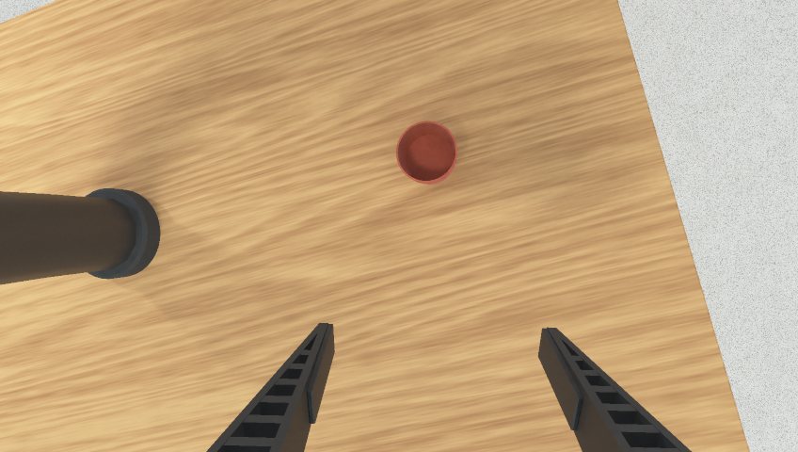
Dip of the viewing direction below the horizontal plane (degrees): 81
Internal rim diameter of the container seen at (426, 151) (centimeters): 4.7
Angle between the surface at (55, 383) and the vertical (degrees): 90
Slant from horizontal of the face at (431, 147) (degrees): 0
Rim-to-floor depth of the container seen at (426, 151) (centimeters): 3.3
